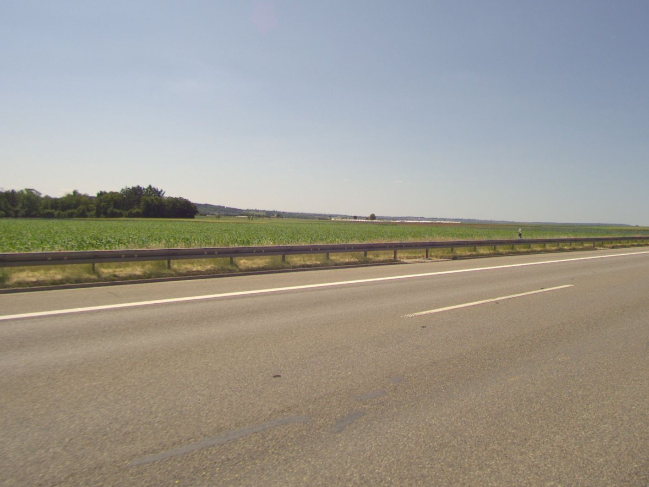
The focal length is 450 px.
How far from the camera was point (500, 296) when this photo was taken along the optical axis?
9671mm

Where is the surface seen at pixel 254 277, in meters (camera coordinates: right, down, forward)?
(-1.97, 0.92, 12.90)

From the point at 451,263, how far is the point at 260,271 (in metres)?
8.14

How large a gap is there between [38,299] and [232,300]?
3755 mm

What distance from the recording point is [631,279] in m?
13.0

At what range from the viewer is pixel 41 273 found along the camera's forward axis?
1141 centimetres

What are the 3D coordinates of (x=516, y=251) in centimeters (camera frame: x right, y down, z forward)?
(1040, 43, 2455)

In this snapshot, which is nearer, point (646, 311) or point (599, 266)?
point (646, 311)

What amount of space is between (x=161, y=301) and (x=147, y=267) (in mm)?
4335

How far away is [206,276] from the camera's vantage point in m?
13.0

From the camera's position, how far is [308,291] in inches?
407

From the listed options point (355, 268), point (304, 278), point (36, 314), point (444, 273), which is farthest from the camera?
point (355, 268)

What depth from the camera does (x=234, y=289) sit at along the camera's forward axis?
1050cm

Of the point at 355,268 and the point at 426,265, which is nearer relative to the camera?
the point at 355,268

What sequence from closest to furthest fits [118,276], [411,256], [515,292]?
[515,292] → [118,276] → [411,256]

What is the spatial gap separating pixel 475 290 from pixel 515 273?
4.49 meters

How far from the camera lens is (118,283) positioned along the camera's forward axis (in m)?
11.5

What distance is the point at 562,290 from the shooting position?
10570 mm

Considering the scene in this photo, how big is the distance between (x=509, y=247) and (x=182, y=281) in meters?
19.9

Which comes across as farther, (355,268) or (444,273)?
(355,268)

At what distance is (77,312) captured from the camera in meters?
7.74

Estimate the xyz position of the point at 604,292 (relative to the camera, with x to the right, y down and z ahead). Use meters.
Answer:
(6.47, 1.07, 10.50)

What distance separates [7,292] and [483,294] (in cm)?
1042
